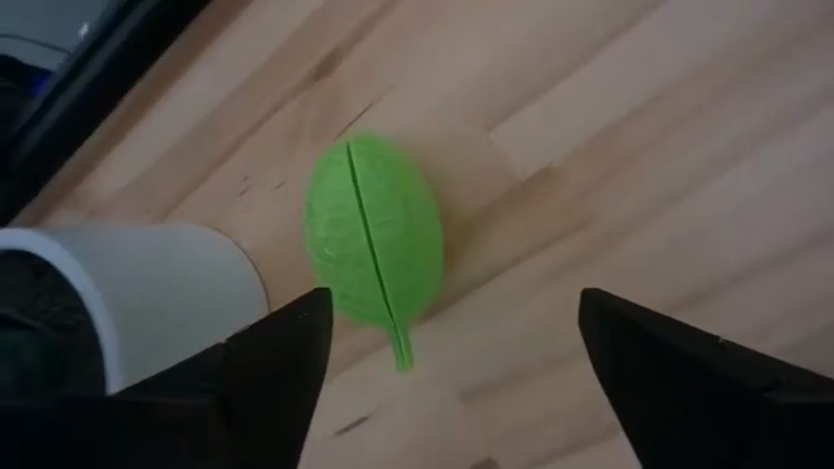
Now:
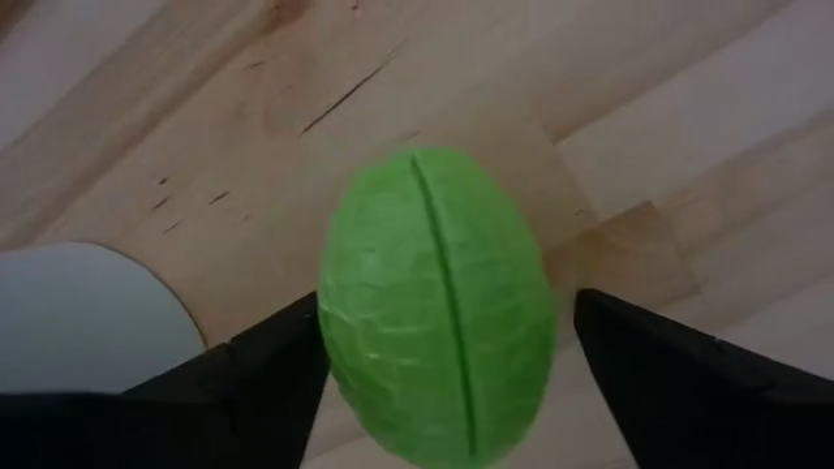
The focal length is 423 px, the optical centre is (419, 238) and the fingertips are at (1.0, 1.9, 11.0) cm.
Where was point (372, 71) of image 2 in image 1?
[374, 99]
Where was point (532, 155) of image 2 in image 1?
[470, 143]
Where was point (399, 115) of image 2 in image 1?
[389, 125]
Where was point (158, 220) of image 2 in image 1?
[240, 204]
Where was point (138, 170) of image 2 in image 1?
[231, 172]
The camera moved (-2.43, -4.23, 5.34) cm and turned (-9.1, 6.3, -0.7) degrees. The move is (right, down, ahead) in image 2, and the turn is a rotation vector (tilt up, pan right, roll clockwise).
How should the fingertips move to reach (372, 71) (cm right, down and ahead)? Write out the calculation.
In image 1: (374, 99)
Lens distortion: small
Without the rotation = (374, 99) rotated by (9.1, -6.3, 0.7) degrees = (324, 15)
Parallax in y = 15 - 71 = -56 px
Pixels from centre = 15 - 238 = -223 px
Depth = (focal length * move down - pixels from centre * move ahead) / parallax = (423 * (-4.23) - (-223) * 5.34) / (-56) = (-1789.29 - (-1190.82)) / (-56) = -598.47 / (-56) = 10.7 cm
Right of the camera = (x - centre x) * depth / focal length = (372 - 419) * 10.7 / 423 = -1.2 cm
Down from the camera = (y - centre y) * depth / focal length = (71 - 238) * 10.7 / 423 = -4.2 cm
Offset = (right, down, depth) - fingertips = (-1.2, -4.2, 10.7) - (1.0, 1.9, 11.0) = (-2.2, -6.1, -0.3) cm
Would closing now pinch that exact spot? no
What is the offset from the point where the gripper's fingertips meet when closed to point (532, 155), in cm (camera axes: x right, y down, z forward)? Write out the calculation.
In image 1: (470, 143)
Lens distortion: small
Without the rotation = (470, 143) rotated by (9.1, -6.3, 0.7) degrees = (426, 71)
Parallax in x = 426 - 532 = -106 px
Pixels from centre = 426 - 419 = 7 px
Depth = (focal length * move right - pixels from centre * move ahead) / parallax = (423 * (-2.43) - 7 * 5.34) / (-106) = (-1027.89 - 37.38) / (-106) = -1065.27 / (-106) = 10.0 cm
Right of the camera = (x - centre x) * depth / focal length = (532 - 419) * 10.0 / 423 = 2.7 cm
Down from the camera = (y - centre y) * depth / focal length = (155 - 238) * 10.0 / 423 = -2.0 cm
Offset = (right, down, depth) - fingertips = (2.7, -2.0, 10.0) - (1.0, 1.9, 11.0) = (1.7, -3.9, -1.0) cm
Would closing now pinch that exact spot? no
